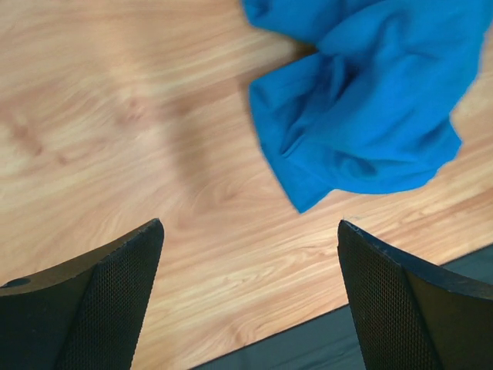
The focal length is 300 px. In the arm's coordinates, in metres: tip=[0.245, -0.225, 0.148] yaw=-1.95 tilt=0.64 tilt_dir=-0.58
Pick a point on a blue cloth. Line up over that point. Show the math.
Blue cloth: pixel (351, 119)
Where the gripper would land: (229, 175)
Gap right in the picture ≈ 0.078 m
Gap up in the picture ≈ 0.053 m
Picture right, in the arm's axes = (cos(yaw), sin(yaw)) = (cos(-1.95), sin(-1.95)) = (-0.370, -0.929)
Picture up, in the arm's axes = (-sin(yaw), cos(yaw)) = (0.929, -0.370)
Move = gap right * picture right + gap up * picture up = 0.078 * (-0.370, -0.929) + 0.053 * (0.929, -0.370) = (0.020, -0.092) m
Goal = tip + move = (0.245, -0.225) + (0.020, -0.092) = (0.265, -0.317) m
Length of the move = sqrt(0.020^2 + (-0.092)^2) = 0.094 m
Lined up to begin with (within 0.02 m)? 0.094 >= 0.02, so no
